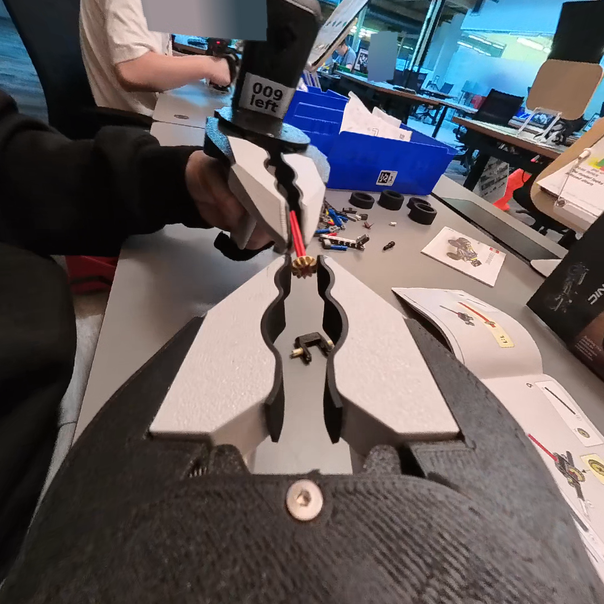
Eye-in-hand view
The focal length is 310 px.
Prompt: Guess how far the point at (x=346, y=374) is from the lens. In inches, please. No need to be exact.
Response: ~3in

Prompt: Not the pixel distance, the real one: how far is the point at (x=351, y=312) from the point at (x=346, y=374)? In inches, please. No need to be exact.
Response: ~1in

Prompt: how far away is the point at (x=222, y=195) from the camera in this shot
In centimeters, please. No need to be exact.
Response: ~25cm

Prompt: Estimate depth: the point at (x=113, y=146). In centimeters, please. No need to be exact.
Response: ~29cm

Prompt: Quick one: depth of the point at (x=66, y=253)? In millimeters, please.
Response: ~323mm

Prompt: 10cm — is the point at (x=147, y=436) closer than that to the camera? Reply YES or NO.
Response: YES

